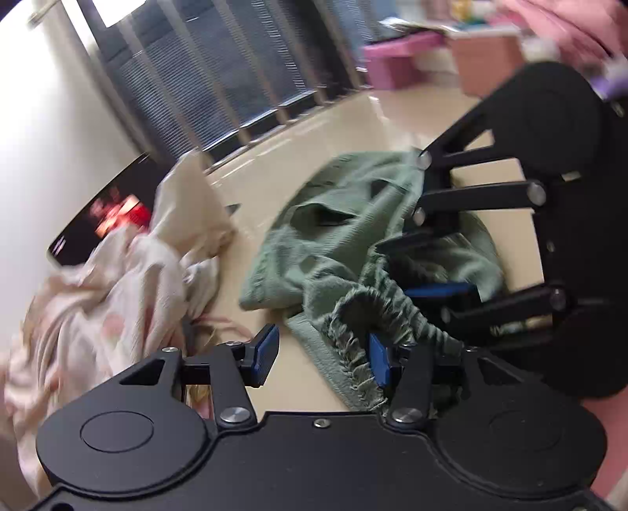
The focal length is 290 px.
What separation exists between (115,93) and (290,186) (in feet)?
2.236

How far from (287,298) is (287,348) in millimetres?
46

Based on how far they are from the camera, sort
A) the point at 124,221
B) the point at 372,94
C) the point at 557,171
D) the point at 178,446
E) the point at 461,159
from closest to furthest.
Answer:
the point at 178,446
the point at 557,171
the point at 461,159
the point at 124,221
the point at 372,94

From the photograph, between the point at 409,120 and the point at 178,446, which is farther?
the point at 409,120

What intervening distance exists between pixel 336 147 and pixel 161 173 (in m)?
0.342

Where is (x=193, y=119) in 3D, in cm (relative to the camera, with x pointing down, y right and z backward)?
(-41.3, -37.9, -73.8)

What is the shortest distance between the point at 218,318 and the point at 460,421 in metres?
0.275

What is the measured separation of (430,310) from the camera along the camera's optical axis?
13.0cm

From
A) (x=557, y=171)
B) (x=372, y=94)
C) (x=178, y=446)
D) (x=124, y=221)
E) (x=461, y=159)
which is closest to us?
(x=178, y=446)

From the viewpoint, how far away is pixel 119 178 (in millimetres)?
432

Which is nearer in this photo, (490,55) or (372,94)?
(490,55)

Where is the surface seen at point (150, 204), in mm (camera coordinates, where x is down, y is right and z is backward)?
(-102, -317, -469)

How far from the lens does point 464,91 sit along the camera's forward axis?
478 millimetres

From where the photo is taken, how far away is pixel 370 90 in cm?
77.5

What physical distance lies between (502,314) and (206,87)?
884 millimetres

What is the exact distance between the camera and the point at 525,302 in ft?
0.287

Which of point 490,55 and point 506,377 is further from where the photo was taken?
point 490,55

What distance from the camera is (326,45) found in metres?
0.722

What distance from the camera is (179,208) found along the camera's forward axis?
342mm

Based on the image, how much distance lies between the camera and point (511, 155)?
7.9 cm

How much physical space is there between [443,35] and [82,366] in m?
0.880

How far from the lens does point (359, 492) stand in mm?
38

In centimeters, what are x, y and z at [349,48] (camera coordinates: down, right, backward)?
(-63.9, 8.3, -72.3)
